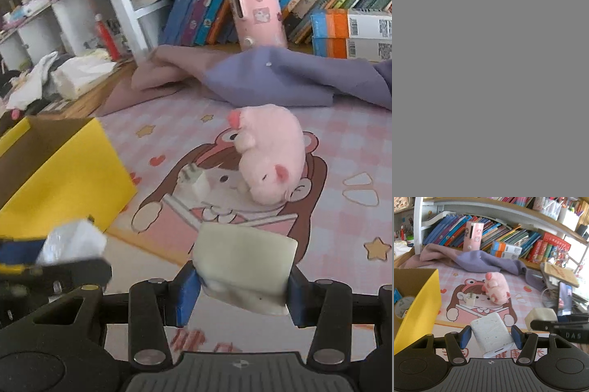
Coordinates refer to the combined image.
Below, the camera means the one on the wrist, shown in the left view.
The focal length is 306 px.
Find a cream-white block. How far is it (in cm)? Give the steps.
Pixel: (245, 263)
Opposite edges: (192, 262), (290, 274)
Size in pixels = √((290 - 192)² + (274 - 262)²) = 99 px
Real size ≈ 3.7 cm
Distance from the camera = focal length · real size / size in pixels = 306 · 3.7 / 99 = 11.4 cm
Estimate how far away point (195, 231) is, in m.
0.31
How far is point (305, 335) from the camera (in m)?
0.22
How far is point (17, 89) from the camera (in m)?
0.74
